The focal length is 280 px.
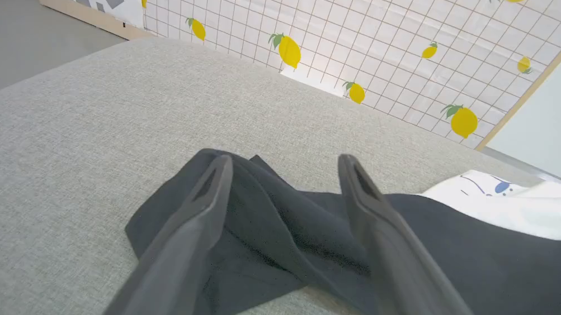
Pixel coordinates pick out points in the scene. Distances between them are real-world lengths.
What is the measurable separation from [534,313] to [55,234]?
338mm

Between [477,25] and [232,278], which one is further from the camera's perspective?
[477,25]

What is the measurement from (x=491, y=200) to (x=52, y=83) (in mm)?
461

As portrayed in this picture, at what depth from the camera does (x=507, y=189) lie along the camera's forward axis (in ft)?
0.910

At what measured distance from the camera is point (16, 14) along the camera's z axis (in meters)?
1.054

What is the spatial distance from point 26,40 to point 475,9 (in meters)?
1.473

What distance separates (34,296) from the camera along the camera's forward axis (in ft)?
0.493

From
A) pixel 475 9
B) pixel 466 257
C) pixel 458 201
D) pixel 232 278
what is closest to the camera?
pixel 232 278

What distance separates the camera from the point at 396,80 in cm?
85.5

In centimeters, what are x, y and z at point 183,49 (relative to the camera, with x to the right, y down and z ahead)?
(-15.2, -17.0, 42.0)

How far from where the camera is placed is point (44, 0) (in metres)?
1.098

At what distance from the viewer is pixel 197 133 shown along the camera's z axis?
0.276 m

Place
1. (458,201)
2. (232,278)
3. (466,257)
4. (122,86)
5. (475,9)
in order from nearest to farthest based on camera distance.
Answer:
1. (232,278)
2. (466,257)
3. (458,201)
4. (122,86)
5. (475,9)

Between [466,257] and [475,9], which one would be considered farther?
[475,9]

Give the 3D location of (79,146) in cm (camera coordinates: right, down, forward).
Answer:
(-17.4, -1.0, 23.1)

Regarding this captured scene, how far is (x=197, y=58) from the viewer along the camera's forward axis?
1.333 ft

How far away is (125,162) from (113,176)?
0.056ft

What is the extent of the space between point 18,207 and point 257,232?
0.166 metres

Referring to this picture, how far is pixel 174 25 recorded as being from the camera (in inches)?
38.79

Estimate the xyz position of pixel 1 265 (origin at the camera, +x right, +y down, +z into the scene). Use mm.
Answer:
(-167, 65, 156)

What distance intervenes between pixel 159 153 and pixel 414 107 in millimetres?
857

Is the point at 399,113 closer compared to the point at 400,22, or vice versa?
the point at 400,22

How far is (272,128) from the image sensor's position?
1.014 ft
